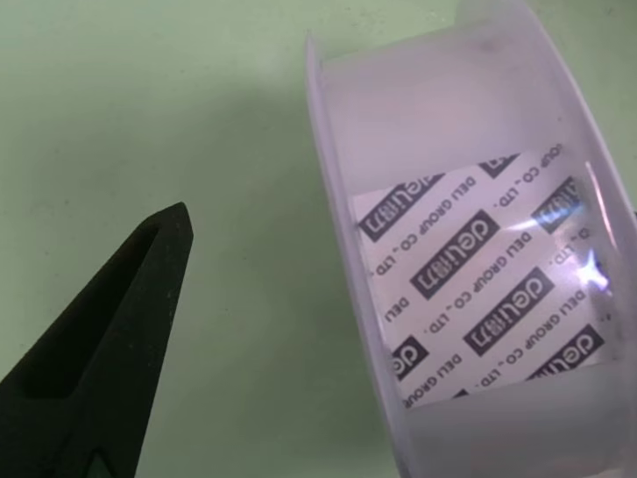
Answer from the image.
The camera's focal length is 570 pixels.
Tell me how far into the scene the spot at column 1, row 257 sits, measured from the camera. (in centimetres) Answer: 18.6
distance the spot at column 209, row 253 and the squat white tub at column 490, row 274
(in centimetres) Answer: 11.9
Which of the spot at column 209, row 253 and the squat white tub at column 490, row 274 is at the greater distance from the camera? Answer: spot at column 209, row 253
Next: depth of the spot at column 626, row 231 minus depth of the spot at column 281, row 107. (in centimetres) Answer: -10.7
